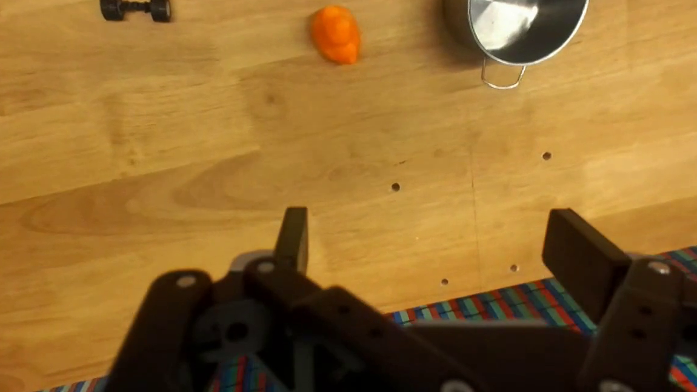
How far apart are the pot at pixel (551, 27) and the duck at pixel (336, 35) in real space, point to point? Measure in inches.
7 inches
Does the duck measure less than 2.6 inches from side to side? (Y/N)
Y
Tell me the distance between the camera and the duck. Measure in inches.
14 inches
